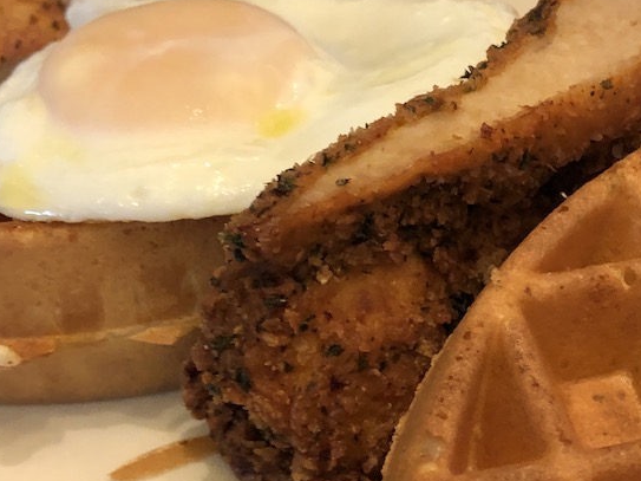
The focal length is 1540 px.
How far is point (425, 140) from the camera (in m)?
0.222
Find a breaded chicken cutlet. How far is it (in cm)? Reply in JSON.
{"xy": [435, 221], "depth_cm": 22.2}
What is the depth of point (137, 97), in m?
0.249
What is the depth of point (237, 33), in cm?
25.9
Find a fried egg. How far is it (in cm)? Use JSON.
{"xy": [197, 97], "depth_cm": 25.0}
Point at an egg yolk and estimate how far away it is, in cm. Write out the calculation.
Location: (177, 67)
Endpoints: (38, 76), (319, 59)
Size in pixels = √((319 − 38)² + (76 − 59)²) = 282 px
Real size ≈ 4.6 cm
Depth = focal length × real size ÷ size in pixels = 1540 × 4.6 ÷ 282 = 25.1 cm
